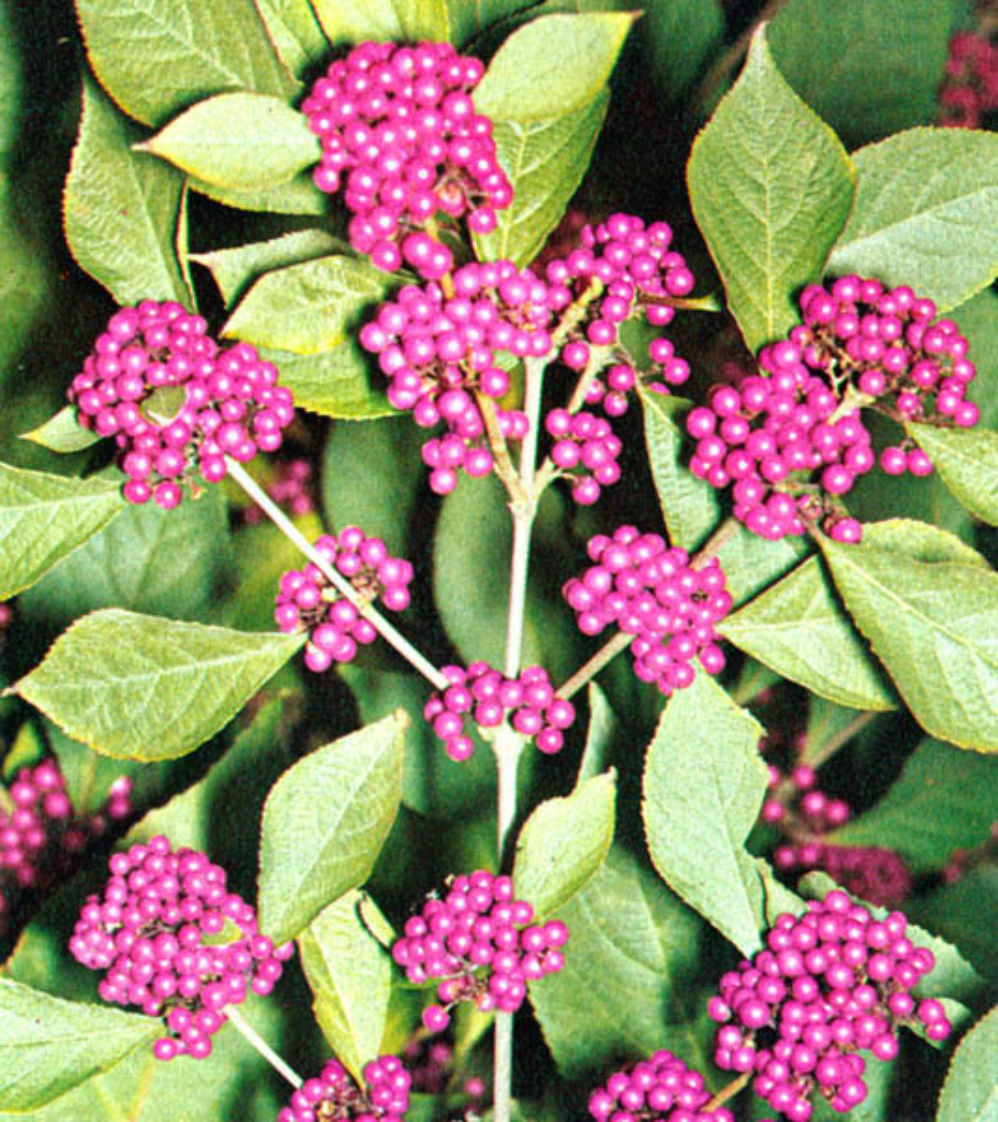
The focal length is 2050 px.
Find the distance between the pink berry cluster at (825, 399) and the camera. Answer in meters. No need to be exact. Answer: about 0.32 m
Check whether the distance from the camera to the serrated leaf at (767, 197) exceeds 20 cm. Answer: yes
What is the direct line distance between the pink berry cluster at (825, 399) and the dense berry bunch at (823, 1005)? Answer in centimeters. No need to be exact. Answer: about 10 cm
